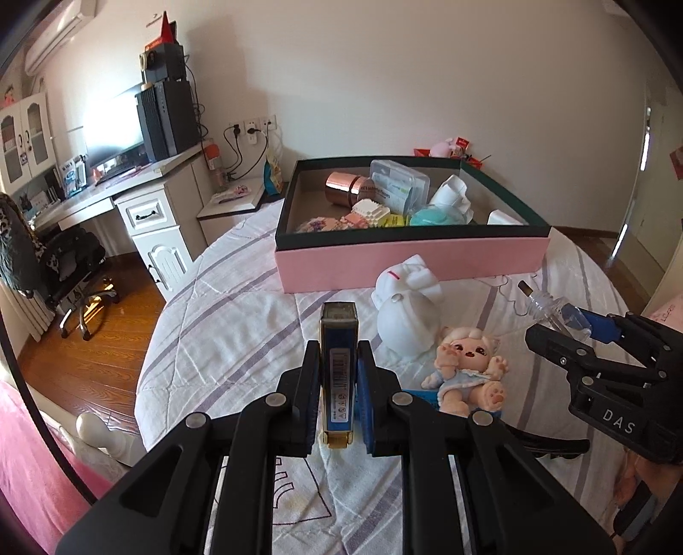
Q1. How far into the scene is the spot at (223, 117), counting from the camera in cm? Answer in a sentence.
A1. Relative to the camera, the spot at (223, 117) sits at a depth of 108 cm.

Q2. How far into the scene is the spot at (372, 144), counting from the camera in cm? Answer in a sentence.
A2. Relative to the camera, the spot at (372, 144) sits at a depth of 125 cm.

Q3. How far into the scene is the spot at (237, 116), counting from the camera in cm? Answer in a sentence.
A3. Relative to the camera, the spot at (237, 116) sits at a depth of 109 cm.

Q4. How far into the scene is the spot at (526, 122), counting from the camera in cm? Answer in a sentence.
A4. Relative to the camera, the spot at (526, 122) sits at a depth of 109 cm.

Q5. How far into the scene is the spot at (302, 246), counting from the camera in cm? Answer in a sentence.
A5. Relative to the camera, the spot at (302, 246) sits at a depth of 21 cm.

